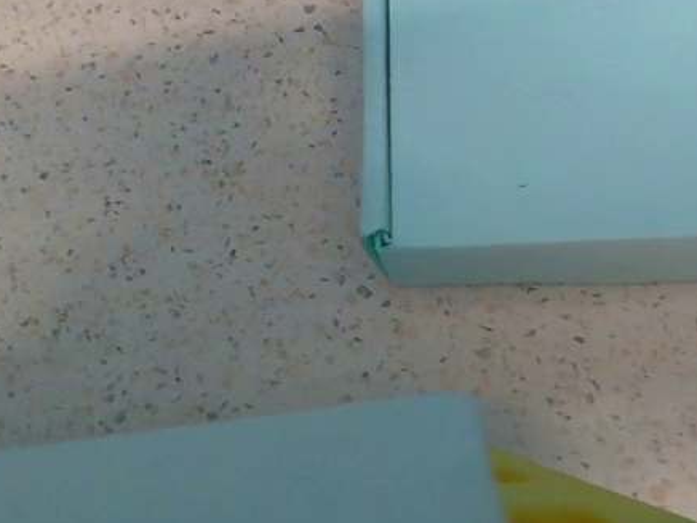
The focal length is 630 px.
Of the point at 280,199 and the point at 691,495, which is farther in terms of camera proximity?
the point at 280,199

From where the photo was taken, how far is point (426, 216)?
153 millimetres

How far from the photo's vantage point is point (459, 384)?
0.18 meters

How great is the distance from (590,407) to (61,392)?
0.16 m

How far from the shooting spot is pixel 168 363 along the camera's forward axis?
0.20 m

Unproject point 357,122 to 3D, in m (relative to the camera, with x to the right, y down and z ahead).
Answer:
(0.003, -0.046, 0.208)

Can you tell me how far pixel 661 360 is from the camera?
0.17 m

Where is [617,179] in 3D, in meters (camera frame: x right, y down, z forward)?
(0.065, -0.020, 0.146)

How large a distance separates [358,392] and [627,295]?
0.08 meters

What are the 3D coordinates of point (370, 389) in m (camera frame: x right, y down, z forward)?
(0.007, 0.037, 0.185)

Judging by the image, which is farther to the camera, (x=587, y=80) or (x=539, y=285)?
(x=539, y=285)

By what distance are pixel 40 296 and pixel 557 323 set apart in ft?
0.54

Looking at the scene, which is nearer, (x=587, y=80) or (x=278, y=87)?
(x=587, y=80)

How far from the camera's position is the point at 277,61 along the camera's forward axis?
0.22 m

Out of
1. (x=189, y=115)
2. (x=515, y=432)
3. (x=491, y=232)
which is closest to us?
(x=491, y=232)

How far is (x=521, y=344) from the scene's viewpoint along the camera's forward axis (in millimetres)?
180

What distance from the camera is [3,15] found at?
9.69 inches

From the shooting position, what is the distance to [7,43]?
0.24 m

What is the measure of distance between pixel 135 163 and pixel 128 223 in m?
0.02

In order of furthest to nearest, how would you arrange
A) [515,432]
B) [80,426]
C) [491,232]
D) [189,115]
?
[189,115] > [80,426] > [515,432] > [491,232]

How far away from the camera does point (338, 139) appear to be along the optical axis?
0.21 m

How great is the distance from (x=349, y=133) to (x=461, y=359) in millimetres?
82

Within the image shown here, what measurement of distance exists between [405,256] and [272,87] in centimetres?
9.2
